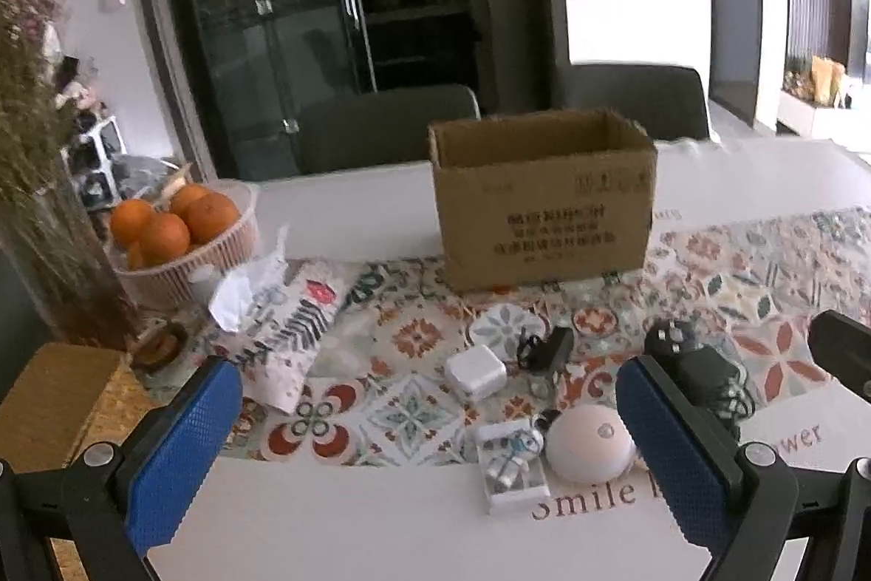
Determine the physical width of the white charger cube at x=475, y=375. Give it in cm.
approximately 4.9 cm
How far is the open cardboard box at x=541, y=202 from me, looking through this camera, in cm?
approximately 44.3 cm
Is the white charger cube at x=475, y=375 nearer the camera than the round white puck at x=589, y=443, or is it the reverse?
the round white puck
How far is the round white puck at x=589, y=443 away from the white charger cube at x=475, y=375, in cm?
approximately 11.8 cm
